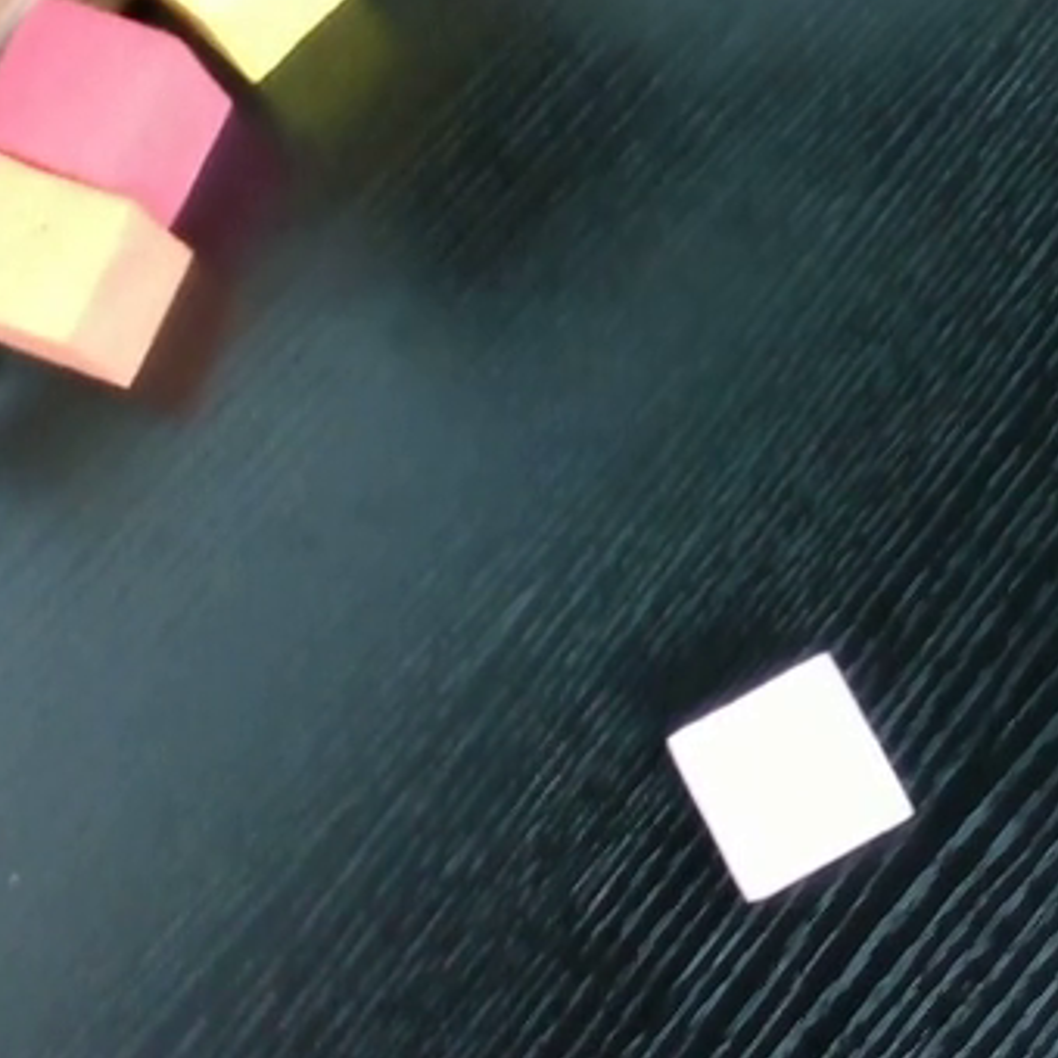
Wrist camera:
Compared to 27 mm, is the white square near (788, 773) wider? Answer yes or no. Yes
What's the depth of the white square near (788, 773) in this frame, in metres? 0.384
